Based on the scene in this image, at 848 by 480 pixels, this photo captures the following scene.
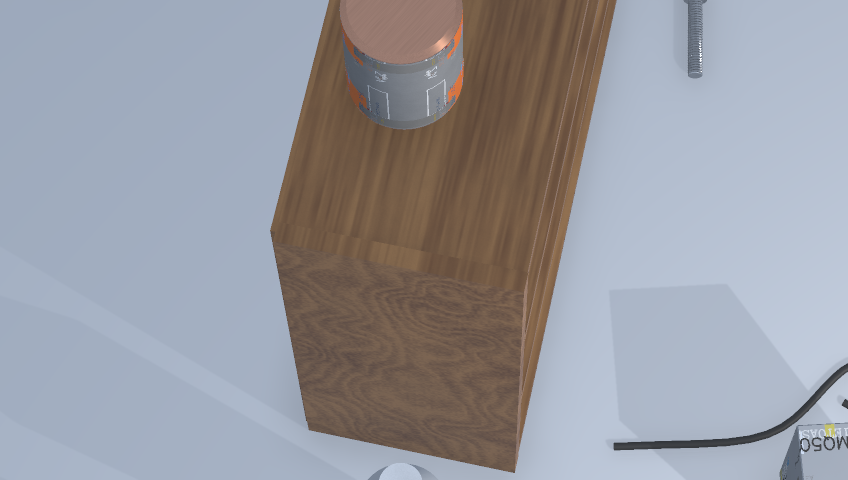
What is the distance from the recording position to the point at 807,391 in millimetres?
2151

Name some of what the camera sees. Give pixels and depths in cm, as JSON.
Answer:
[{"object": "can", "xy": [403, 59], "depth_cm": 168.7}]

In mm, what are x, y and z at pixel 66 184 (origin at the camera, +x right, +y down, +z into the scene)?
(-281, -44, 2220)

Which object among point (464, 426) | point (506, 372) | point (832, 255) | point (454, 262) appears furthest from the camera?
point (832, 255)

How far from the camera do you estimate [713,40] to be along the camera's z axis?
88.77 inches

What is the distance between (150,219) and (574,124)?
0.358 metres

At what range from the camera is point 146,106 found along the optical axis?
7.357 feet

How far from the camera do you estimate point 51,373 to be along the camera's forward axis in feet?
7.106

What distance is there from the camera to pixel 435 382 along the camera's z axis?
196.3 cm

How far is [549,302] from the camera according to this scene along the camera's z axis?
2.166m

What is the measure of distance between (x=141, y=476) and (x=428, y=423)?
0.234 metres

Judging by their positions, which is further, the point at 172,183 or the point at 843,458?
the point at 172,183

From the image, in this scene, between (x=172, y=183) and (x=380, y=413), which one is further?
(x=172, y=183)

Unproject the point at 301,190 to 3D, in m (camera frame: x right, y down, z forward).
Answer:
(-0.077, -0.031, 1.775)

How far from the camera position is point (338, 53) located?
1807mm

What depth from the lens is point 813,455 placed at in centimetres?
200.3

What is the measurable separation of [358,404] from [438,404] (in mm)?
73

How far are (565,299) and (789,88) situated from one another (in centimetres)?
25.2
